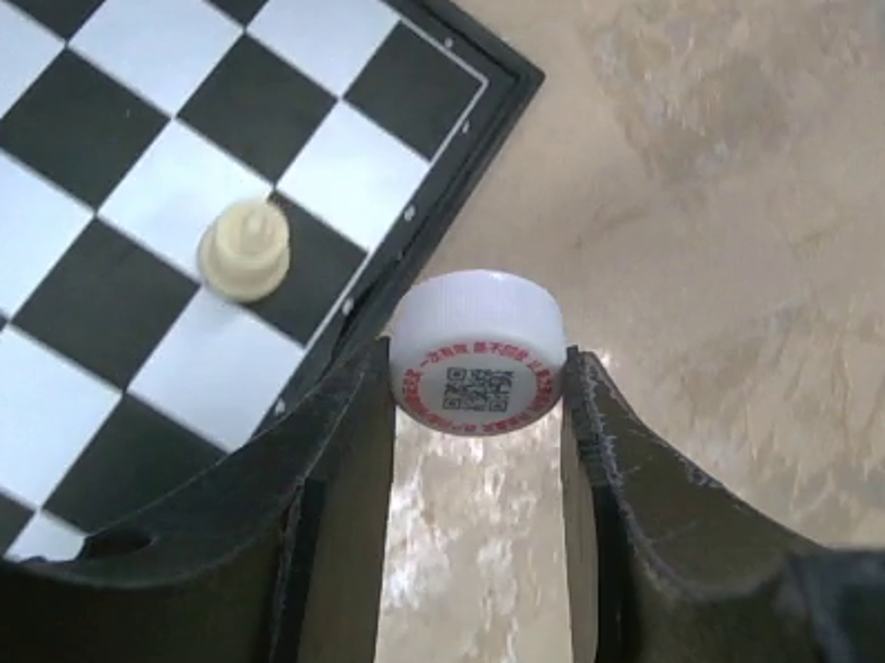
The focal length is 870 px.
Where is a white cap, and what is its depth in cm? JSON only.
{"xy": [476, 337], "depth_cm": 13.0}
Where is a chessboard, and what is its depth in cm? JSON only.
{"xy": [87, 32], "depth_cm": 25.0}
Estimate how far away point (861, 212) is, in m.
0.365
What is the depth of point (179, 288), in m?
0.248
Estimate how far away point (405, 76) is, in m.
0.283
